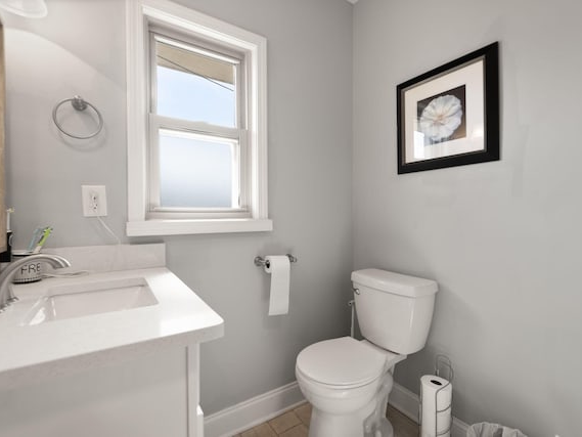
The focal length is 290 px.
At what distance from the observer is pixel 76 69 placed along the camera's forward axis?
1.18 m

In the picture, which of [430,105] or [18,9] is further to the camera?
[430,105]

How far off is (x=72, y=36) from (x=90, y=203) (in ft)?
2.13

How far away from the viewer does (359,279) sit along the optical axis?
5.15 feet

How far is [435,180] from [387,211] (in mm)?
336

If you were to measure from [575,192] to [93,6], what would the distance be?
77.7 inches

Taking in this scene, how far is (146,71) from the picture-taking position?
1396 millimetres

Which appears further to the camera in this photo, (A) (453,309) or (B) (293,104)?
(B) (293,104)

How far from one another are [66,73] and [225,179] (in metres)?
0.77

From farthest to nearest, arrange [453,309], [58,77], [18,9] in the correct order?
[453,309], [58,77], [18,9]

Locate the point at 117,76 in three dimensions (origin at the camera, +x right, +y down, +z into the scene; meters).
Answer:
(-0.72, -0.59, 1.24)

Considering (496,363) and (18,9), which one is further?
(496,363)

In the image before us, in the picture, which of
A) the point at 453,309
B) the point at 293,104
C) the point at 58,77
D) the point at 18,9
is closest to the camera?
the point at 18,9

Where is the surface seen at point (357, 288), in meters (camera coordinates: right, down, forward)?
(0.37, 0.38, 1.59)

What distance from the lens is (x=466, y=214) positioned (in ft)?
4.39

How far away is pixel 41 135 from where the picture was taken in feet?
3.69

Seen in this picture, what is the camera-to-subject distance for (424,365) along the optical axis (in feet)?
5.04

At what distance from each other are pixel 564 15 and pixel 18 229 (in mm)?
2138

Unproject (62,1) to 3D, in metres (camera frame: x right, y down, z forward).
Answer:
(-0.87, -0.83, 1.15)

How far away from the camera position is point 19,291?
3.06 feet

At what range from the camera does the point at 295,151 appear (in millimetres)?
1708

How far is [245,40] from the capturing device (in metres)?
1.54

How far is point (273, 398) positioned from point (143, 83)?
1.70 metres
